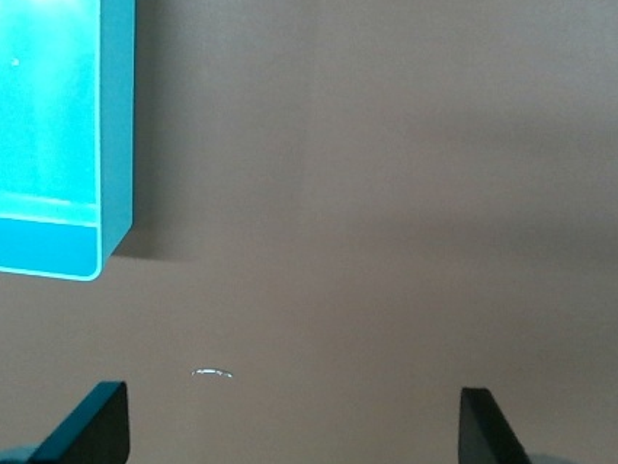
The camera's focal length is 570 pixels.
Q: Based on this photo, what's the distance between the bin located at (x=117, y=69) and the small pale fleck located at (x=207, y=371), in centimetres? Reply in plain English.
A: approx 32.1 centimeters
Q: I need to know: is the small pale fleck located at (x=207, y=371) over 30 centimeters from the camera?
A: Yes.
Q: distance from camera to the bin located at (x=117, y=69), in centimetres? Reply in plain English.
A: Its depth is about 46.5 centimeters.
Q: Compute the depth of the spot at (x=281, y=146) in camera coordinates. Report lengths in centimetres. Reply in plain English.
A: It's roughly 52.8 centimeters from the lens.
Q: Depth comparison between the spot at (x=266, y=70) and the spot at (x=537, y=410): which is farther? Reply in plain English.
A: Farther: the spot at (x=537, y=410)
